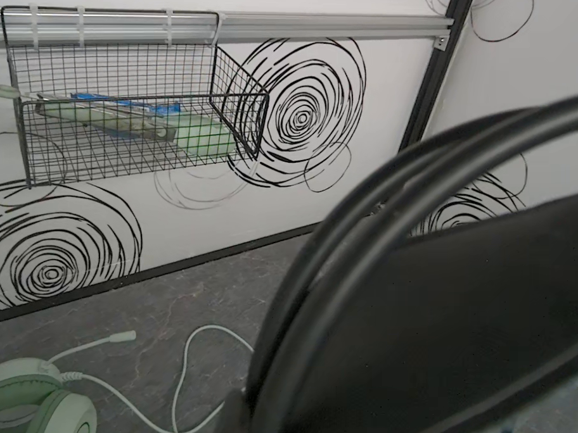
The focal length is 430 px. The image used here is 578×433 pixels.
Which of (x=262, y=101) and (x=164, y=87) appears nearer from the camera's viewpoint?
(x=164, y=87)

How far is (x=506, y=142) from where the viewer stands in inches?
2.85

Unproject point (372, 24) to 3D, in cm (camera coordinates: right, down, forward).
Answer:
(14.7, -31.9, 72.8)

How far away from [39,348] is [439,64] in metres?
0.87

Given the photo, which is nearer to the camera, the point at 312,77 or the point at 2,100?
the point at 2,100

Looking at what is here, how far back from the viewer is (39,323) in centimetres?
64.1

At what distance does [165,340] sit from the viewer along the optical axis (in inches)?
26.17

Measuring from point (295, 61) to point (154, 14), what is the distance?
276mm

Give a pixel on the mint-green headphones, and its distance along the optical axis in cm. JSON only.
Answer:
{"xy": [45, 430], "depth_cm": 44.6}

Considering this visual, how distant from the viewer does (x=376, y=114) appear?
900 millimetres

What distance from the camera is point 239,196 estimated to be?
2.698ft

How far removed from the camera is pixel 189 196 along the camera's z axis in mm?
760

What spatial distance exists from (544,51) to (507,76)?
0.240ft

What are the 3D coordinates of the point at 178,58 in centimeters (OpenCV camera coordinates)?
(-15.7, -20.9, 57.1)

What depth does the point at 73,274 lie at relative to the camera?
71.5 centimetres

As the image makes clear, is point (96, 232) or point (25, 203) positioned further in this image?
point (96, 232)

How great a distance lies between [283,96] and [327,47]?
11.2 centimetres

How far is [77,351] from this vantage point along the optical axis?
2.036 feet
